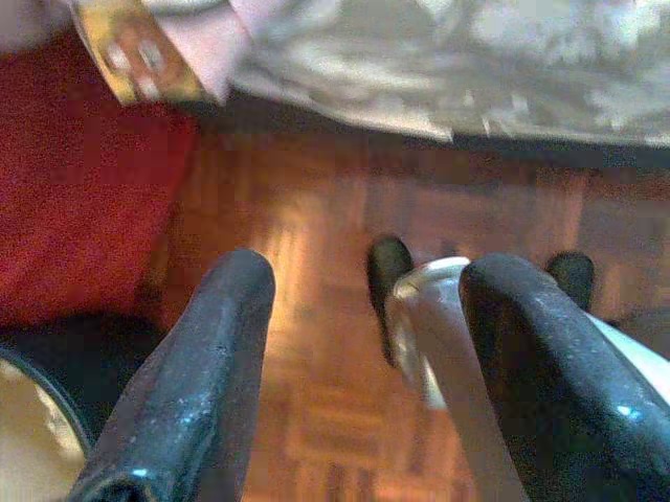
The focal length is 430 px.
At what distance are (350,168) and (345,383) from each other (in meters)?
0.330

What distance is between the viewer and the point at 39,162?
0.390m

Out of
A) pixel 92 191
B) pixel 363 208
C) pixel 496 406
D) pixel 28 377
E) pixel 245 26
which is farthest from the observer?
pixel 363 208

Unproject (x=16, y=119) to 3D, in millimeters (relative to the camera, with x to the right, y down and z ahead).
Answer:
(-269, -111, 355)

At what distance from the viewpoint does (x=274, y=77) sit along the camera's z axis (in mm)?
348

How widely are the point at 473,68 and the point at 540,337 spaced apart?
0.286 m

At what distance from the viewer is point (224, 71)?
0.840 ft

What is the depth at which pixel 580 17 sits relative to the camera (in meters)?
0.231

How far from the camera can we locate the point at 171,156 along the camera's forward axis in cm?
56.9

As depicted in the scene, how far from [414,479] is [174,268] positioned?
1.648ft

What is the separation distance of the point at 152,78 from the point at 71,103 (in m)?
0.190

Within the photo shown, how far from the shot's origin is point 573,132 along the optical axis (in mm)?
382

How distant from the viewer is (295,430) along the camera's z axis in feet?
2.177

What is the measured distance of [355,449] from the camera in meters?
0.658

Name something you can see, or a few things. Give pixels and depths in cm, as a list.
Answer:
- parquet floor (315, 419): 66.0 cm

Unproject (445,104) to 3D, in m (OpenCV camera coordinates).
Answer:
(0.097, -0.128, 0.366)

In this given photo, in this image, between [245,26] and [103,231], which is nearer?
[245,26]

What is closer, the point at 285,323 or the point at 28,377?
the point at 28,377
